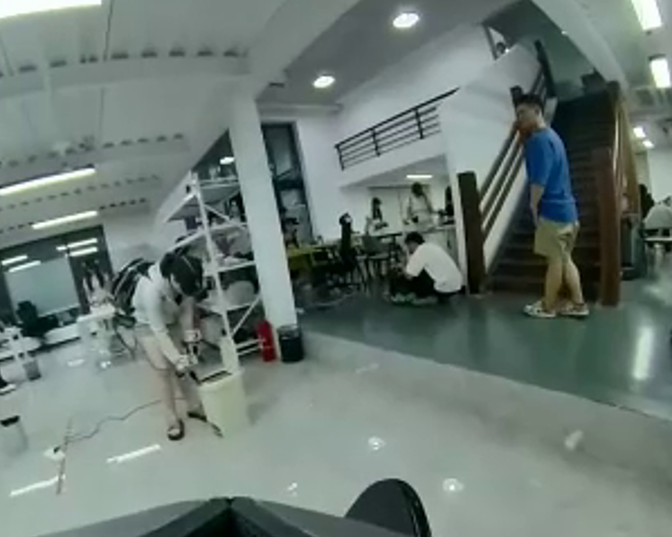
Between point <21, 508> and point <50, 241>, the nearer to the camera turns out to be point <21, 508>.
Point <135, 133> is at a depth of 3.67 m.
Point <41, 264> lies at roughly 3.52 m from the camera.
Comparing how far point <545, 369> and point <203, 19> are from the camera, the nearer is point <545, 369>.
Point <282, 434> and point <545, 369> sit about 1.57 m from each other.
